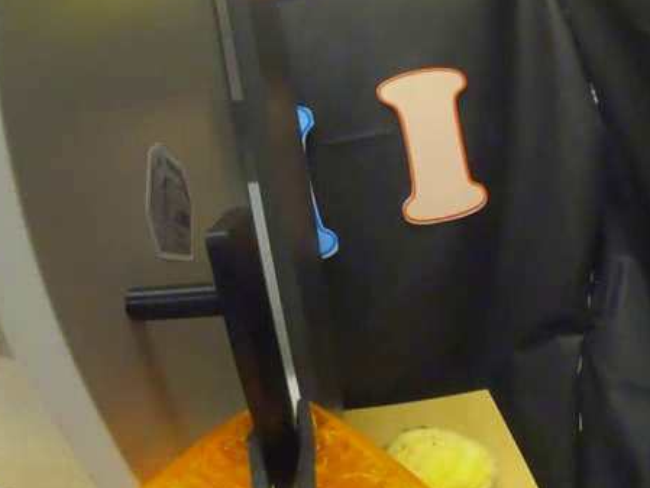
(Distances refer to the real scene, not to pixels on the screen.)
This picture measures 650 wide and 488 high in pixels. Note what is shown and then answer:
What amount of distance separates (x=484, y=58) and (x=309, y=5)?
1.157ft

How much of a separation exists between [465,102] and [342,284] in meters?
0.457

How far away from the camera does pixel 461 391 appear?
970 mm

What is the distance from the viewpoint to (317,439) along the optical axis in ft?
0.380

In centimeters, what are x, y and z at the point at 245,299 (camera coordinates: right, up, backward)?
(-1.9, -1.5, -11.2)

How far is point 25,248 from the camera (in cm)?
7.7

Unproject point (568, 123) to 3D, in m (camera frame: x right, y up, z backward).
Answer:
(0.474, 0.252, -0.780)

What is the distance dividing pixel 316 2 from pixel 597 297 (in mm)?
860

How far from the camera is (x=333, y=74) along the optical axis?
0.783 metres

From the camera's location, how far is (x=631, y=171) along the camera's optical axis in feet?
2.234

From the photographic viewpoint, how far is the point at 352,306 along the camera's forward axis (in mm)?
891

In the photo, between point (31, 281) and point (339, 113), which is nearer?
point (31, 281)

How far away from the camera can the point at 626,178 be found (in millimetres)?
710

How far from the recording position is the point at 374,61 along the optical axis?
78.2cm

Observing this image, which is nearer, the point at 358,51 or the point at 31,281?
the point at 31,281

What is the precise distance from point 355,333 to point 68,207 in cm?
85.0

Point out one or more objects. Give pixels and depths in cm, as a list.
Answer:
- black bar handle [251, 320]: 11.4 cm
